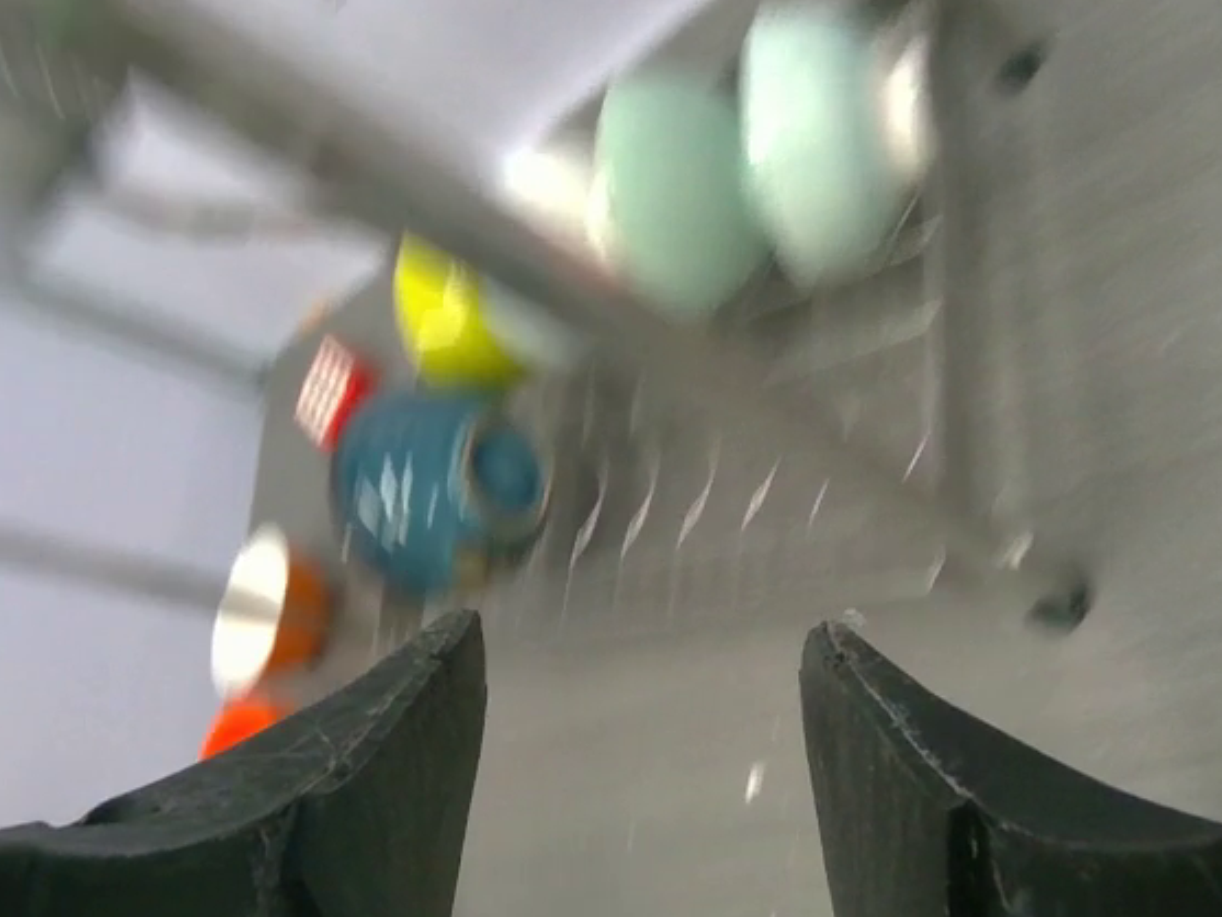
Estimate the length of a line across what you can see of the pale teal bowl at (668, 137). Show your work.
Actual size ≈ 10.5 cm
Edge pixels: (648, 72), (706, 313)
Size in pixels = √((706 - 648)² + (313 - 72)²) = 248 px
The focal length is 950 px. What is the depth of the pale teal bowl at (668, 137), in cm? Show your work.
Distance from the camera = focal length × actual size / size in pixels = 950 × 10.5 / 248 = 40.2 cm
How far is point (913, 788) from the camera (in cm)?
8.2
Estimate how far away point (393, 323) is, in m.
0.82
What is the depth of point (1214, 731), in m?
0.32
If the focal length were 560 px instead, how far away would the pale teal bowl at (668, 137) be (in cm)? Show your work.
Distance from the camera = focal length × actual size / size in pixels = 560 × 10.5 / 248 = 23.7 cm
